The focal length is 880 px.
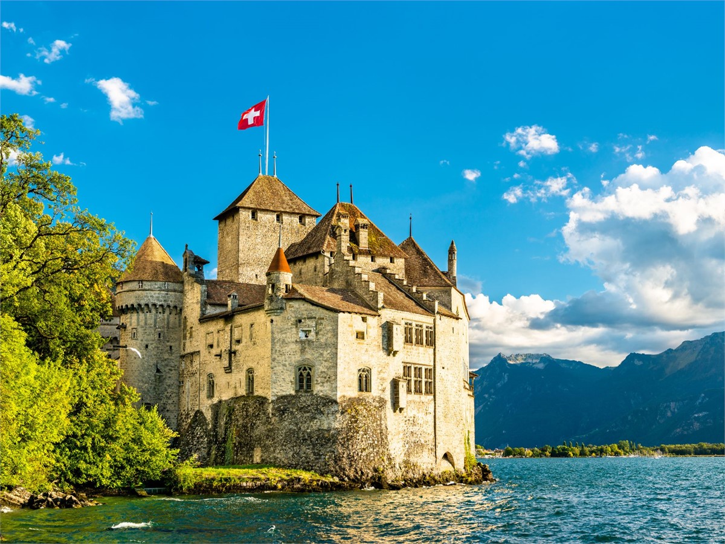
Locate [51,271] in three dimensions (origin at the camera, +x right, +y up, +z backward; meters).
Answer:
(-20.65, 0.02, -58.28)

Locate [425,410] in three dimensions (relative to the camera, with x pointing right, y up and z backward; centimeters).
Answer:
(514, -1124, -7156)

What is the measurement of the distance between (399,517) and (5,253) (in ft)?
88.7

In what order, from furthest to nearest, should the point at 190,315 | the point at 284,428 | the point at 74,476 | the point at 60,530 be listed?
1. the point at 190,315
2. the point at 284,428
3. the point at 74,476
4. the point at 60,530

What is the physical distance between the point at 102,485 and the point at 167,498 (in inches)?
183

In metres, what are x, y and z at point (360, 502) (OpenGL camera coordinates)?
(-0.10, -14.50, -55.28)

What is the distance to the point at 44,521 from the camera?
142 ft

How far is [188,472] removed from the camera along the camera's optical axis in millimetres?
58906

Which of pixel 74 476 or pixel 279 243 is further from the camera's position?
pixel 279 243

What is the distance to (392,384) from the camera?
68688 mm

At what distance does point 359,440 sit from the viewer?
65188mm

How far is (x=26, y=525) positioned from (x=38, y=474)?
814 centimetres

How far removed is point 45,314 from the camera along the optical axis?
5719 cm

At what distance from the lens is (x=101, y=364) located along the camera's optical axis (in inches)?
2318

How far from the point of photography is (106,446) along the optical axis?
57.0 meters

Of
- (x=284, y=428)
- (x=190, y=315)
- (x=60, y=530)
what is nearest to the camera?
(x=60, y=530)

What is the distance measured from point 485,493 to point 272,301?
2184cm

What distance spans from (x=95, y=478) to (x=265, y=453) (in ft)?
44.9

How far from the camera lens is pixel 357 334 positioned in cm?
6725

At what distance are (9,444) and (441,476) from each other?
36.7 metres

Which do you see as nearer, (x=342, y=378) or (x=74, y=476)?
(x=74, y=476)

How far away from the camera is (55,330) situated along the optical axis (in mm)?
56938

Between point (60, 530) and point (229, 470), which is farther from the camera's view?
point (229, 470)
